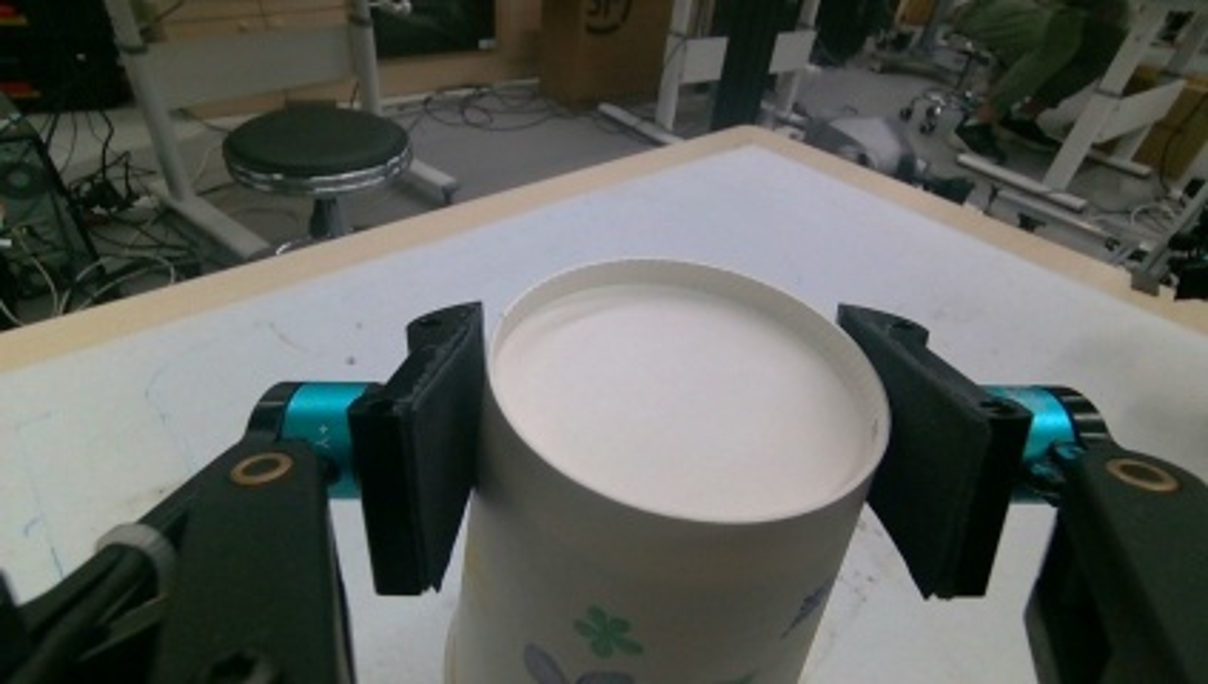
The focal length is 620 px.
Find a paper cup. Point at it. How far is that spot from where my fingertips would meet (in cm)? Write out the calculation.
Where the fingertips would meet: at (657, 382), depth: about 11.4 cm
Paper cup: at (685, 420), depth: about 8.6 cm
Forward = object depth - fingertip depth = 8.6 - 11.4 = -2.8 cm
Right of the fingertips: about 0.2 cm
Down from the fingertips: about 0.3 cm
Total distance = sqrt(forward^2 + right^2 + down^2) = sqrt((-2.8)^2 + 0.2^2 + 0.3^2) = 2.8 cm
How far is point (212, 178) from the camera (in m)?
1.82
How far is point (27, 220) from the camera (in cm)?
125.3
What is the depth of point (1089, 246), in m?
1.99
